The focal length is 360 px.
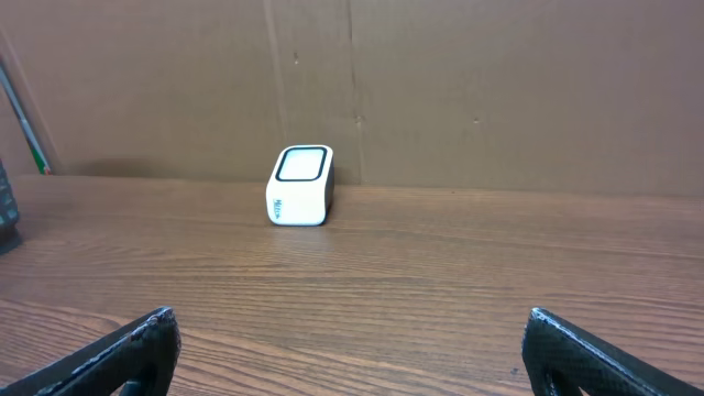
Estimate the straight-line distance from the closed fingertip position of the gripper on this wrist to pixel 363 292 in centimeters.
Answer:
30.3

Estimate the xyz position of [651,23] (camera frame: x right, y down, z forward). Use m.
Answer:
(0.382, -0.218, 0.447)

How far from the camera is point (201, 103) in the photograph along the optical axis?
68.5cm

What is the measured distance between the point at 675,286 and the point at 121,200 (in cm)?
83.8

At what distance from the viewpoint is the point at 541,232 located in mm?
467

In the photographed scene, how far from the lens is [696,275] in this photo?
370 millimetres

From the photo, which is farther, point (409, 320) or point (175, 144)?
point (175, 144)

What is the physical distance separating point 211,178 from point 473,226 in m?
0.538

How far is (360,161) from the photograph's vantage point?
641 mm

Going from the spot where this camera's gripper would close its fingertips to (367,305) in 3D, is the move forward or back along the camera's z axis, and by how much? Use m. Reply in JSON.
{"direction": "forward", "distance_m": 0.274}

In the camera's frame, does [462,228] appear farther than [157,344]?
Yes

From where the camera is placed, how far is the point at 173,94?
69.4 cm

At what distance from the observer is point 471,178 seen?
597 mm

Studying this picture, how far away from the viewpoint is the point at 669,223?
46.2 cm

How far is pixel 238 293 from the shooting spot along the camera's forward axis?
0.403 m

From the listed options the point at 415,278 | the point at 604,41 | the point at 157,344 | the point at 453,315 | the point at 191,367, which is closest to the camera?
the point at 157,344

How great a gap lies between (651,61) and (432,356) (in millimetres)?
478

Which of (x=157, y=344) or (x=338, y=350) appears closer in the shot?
(x=157, y=344)

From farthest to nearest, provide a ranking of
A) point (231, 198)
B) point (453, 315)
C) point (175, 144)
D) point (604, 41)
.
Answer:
point (175, 144), point (231, 198), point (604, 41), point (453, 315)

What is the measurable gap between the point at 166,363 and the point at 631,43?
606 millimetres

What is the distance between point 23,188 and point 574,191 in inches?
43.88

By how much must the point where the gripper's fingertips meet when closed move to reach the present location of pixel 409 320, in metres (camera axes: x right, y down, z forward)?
(0.059, 0.085, 0.250)

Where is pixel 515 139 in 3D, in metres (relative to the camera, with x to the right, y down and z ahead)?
(0.258, -0.089, 0.551)

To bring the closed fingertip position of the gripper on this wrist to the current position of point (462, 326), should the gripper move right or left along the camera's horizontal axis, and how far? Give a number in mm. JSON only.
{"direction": "right", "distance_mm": 107}

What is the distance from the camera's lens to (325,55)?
1.898 ft

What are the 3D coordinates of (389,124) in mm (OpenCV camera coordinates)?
(69, -120, 597)

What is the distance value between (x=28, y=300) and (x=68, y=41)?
0.556m
